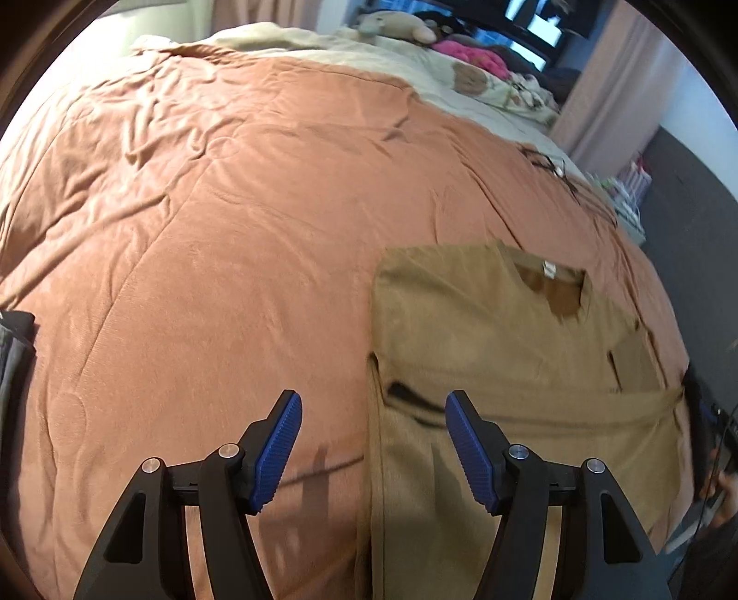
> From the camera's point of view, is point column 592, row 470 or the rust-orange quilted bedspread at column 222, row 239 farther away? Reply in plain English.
The rust-orange quilted bedspread at column 222, row 239, I'd say.
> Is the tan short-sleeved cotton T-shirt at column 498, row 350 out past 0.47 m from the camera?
no
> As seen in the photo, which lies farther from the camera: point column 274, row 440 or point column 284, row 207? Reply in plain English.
Point column 284, row 207.
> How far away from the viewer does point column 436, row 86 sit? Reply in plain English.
Roughly 0.714 m from the viewpoint.
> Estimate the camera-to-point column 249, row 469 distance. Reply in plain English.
Close to 0.068 m.
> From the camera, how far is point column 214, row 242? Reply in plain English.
The camera is 0.236 m from point column 214, row 242.
